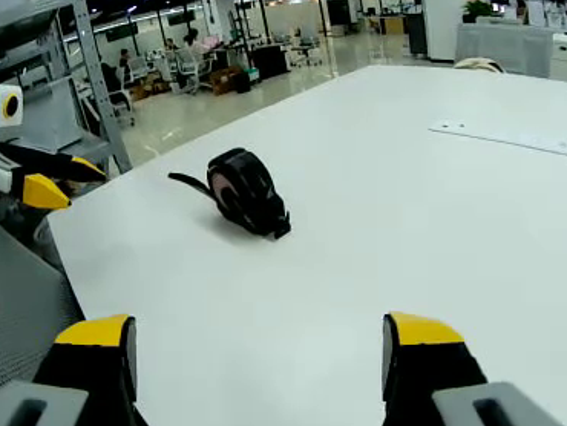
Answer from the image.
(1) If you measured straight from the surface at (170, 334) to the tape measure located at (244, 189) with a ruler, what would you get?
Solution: 0.165 m
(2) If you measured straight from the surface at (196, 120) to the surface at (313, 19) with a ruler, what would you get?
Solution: 3.111 m
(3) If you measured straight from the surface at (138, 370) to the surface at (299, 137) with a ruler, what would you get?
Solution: 0.487 m
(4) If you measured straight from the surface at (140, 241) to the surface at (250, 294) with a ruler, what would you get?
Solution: 0.184 m
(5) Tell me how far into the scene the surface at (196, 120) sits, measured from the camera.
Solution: 3.585 m
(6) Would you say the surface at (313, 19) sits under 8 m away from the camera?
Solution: yep
